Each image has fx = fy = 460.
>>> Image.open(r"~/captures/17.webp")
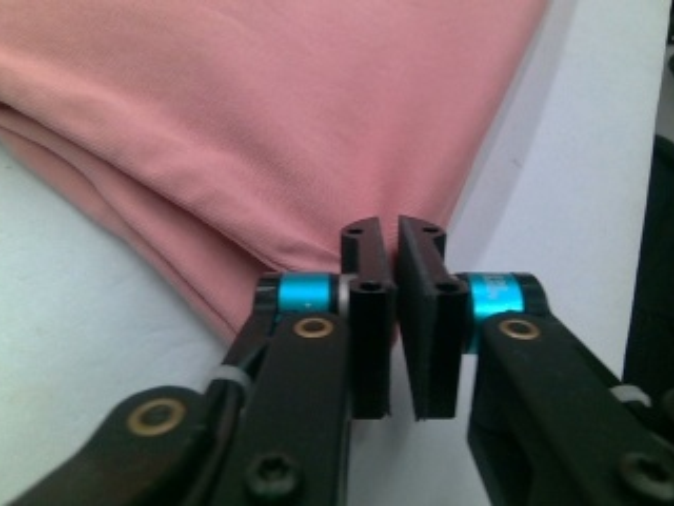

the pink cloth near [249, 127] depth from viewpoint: 0.128 meters
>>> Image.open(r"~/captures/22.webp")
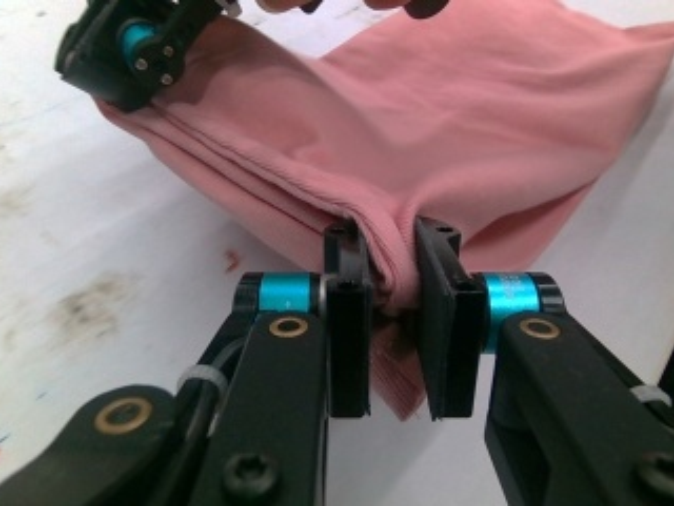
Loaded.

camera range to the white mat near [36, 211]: 0.201 meters
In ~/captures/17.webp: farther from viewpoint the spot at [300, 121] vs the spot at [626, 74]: the spot at [626, 74]
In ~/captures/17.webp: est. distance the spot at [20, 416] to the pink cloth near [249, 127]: 0.088 meters
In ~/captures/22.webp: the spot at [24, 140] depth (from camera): 0.233 meters
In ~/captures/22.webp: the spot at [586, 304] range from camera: 0.176 meters
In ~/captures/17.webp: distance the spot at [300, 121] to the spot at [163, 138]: 0.039 meters
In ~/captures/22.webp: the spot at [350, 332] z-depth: 0.077 meters
